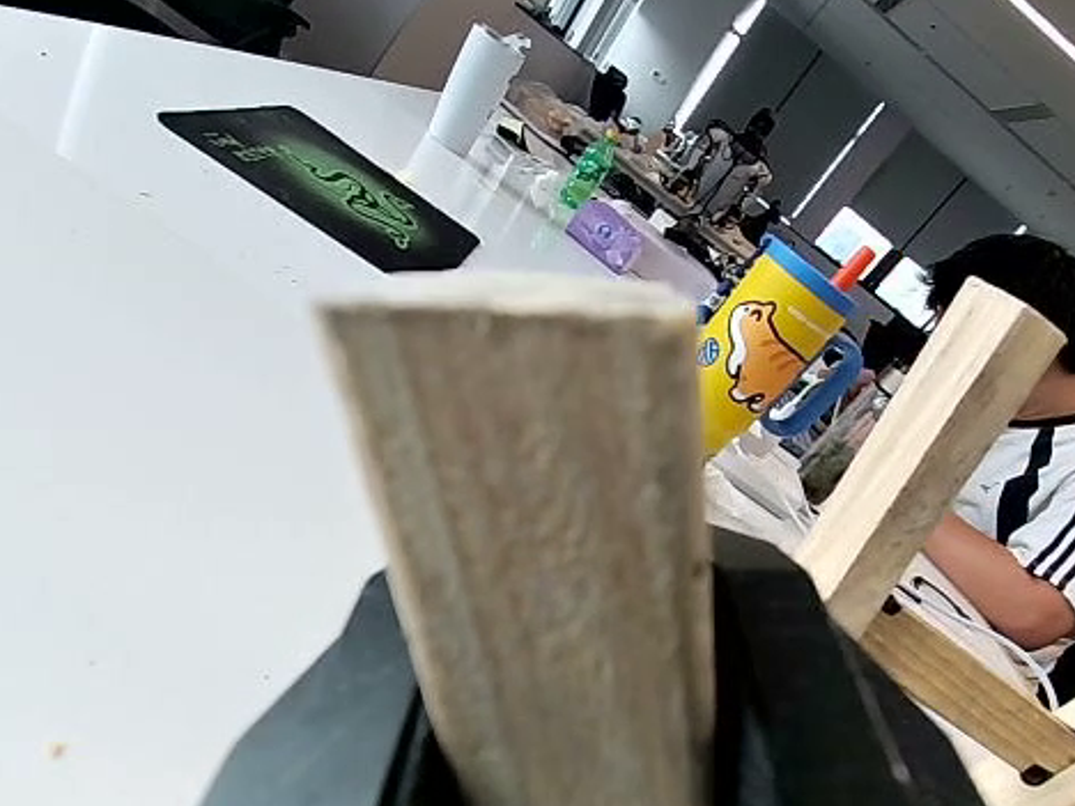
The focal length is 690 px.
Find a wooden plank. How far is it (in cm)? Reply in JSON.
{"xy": [524, 403], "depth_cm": 5.4}
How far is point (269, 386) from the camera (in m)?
0.363
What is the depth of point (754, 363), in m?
0.519
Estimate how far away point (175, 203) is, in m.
0.448
